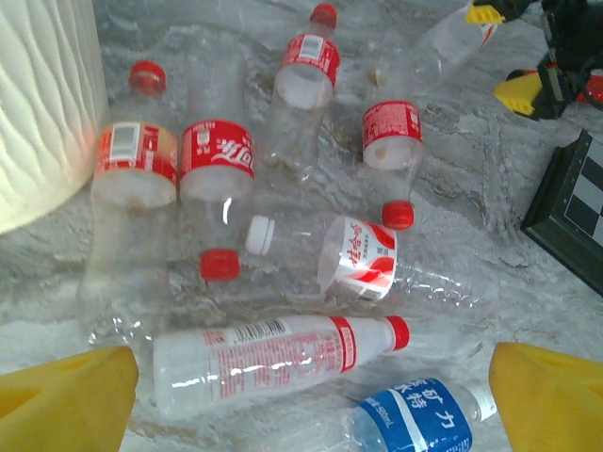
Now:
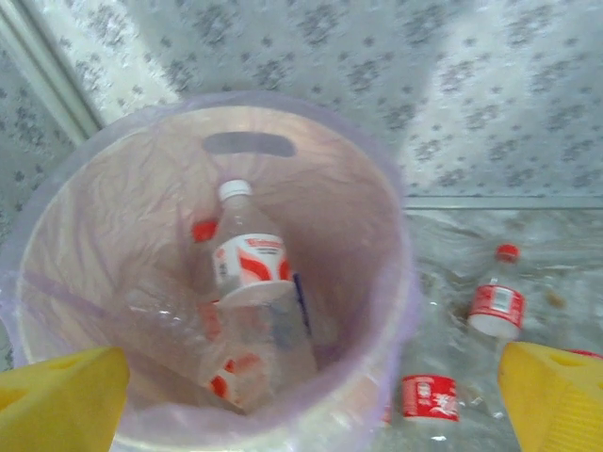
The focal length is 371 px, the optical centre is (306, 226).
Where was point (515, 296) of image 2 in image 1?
[328, 45]
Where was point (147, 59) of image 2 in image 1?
out of view
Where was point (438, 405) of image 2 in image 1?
[222, 152]
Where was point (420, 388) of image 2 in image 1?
[199, 136]
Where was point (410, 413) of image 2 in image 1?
[185, 170]
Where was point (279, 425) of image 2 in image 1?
out of view
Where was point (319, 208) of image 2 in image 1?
out of view
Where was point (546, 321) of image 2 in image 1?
[365, 97]
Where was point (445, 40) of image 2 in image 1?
out of view
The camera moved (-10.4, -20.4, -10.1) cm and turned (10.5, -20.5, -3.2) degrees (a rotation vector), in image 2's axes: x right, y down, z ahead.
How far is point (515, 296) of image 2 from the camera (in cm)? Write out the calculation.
In image 1: (328, 45)
Lens distortion: small
Without the rotation = (328, 45) rotated by (-10.5, 20.5, 3.2) degrees = (473, 117)
Disparity in y = 117 - 296 = -179 px
Pixels from centre = 117 - 226 = -109 px
Depth = (focal length · move down - pixels from centre · move ahead) / disparity = (371 · (-20.4) - (-109) · (-10.1)) / (-179) = (-7568.4 - 1100.9) / (-179) = -8669.3 / (-179) = 48.4 cm
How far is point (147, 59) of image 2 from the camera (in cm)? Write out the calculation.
In image 1: out of view, so can't triangulate
Depth by eye ≈ 43.9 cm
